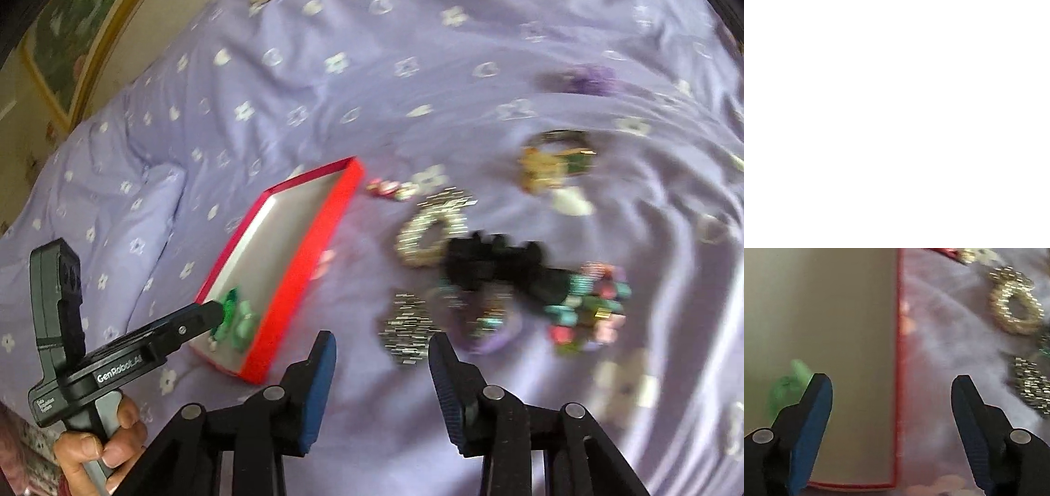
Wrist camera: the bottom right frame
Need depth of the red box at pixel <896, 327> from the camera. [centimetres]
Close to 20.8 centimetres.
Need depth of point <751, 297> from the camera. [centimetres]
Close to 22.0 centimetres.
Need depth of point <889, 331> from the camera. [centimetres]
Close to 22.1 centimetres.
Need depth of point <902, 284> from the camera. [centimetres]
Close to 20.9 centimetres.
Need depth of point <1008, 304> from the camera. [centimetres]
Close to 26.2 centimetres.
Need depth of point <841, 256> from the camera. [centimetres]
Close to 25.3 centimetres.
